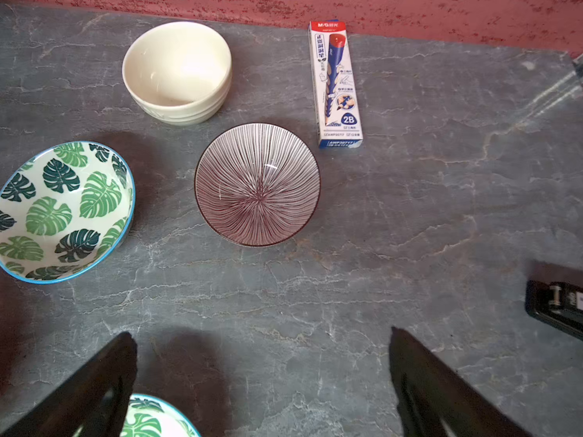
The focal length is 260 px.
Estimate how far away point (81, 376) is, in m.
0.073
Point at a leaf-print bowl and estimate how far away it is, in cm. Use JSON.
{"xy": [62, 212], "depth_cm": 27.2}
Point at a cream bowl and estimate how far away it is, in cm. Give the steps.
Location: (177, 60)
Opposite edges: (176, 21), (176, 124)
Span in the image = 124 - 21 = 103 px
Real span ~ 11.8 cm
Distance = focal length * real span / span in the image = 260 * 11.8 / 103 = 29.8 cm
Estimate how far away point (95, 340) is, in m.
0.241
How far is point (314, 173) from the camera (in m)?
0.246
